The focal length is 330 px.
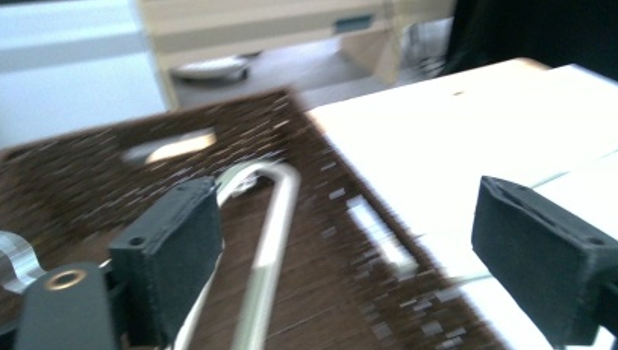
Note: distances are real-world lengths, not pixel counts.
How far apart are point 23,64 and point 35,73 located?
0.038 meters

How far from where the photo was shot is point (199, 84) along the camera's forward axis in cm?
187.0

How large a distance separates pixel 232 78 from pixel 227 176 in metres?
1.702

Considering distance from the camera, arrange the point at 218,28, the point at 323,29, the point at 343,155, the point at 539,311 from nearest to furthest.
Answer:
the point at 539,311 < the point at 343,155 < the point at 218,28 < the point at 323,29

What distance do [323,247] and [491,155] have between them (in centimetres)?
28.1

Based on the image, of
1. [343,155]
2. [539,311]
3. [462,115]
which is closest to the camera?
[539,311]

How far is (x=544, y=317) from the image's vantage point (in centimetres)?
7.2

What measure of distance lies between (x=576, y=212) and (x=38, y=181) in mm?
556

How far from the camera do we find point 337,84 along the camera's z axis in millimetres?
1860

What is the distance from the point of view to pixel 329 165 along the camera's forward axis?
0.285m

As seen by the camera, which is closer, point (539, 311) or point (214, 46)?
point (539, 311)

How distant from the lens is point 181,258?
0.074 meters

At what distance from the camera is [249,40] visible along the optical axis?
141.5 centimetres

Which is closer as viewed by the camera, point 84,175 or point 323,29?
point 84,175

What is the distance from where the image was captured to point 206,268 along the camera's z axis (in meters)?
0.087

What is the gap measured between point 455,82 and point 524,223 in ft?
2.100

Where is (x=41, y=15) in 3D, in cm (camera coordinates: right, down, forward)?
(-84.0, -50.0, 103.5)

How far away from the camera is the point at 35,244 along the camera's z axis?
0.930ft

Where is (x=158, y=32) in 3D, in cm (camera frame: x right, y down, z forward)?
(-57.5, -54.3, 125.2)

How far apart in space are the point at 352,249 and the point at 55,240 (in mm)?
284

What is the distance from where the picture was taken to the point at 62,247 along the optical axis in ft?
1.071

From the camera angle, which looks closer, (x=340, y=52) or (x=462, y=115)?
(x=462, y=115)

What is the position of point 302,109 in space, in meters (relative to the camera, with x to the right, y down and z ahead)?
(-0.007, -0.063, 0.316)
